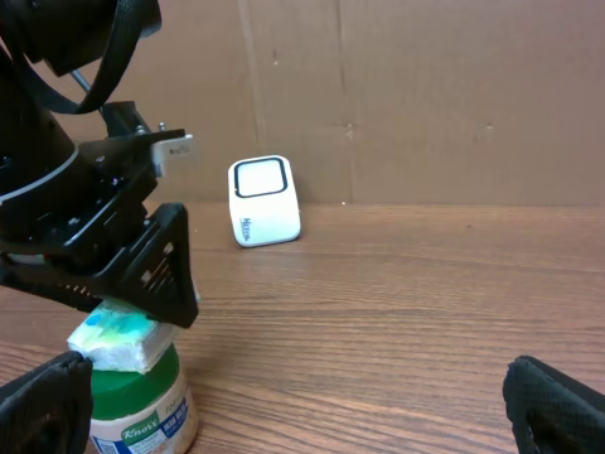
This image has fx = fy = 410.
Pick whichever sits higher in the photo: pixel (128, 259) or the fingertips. In the photo, pixel (128, 259) appears higher than the fingertips.
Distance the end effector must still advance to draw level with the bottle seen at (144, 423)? 10.3 cm.
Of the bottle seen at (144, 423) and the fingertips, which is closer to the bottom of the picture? The bottle seen at (144, 423) is nearer the bottom of the picture than the fingertips.
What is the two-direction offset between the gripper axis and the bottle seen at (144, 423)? The gripper should go 10.2 cm to the left and 14.2 cm down.
